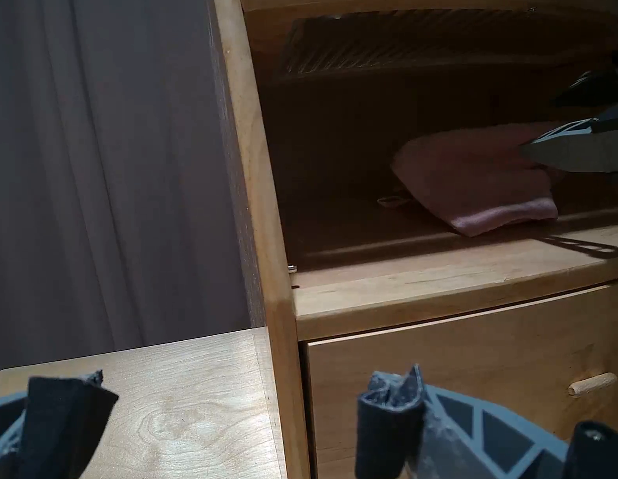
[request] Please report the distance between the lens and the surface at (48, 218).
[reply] 93.0 cm or so.
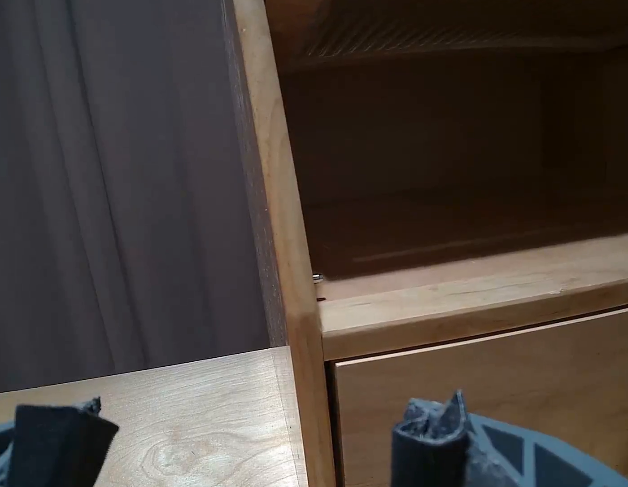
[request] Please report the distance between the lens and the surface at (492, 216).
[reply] 36.6 cm or so.
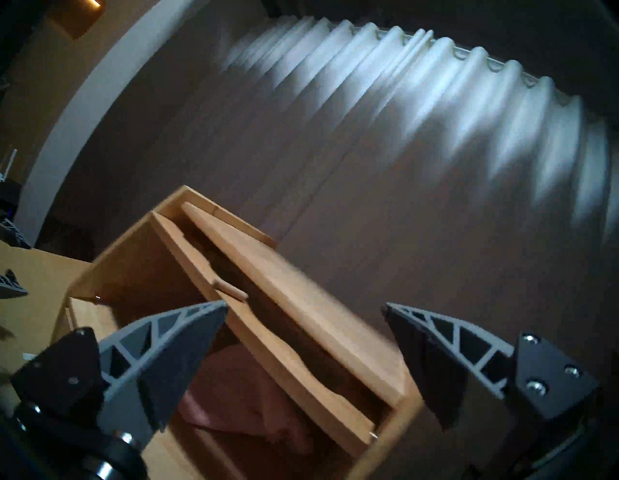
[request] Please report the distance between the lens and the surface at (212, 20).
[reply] 186.6 cm or so.
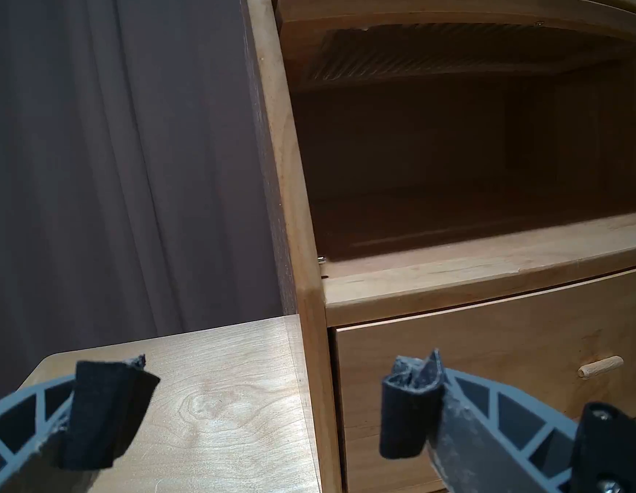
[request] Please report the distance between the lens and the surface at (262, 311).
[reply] 114.2 cm or so.
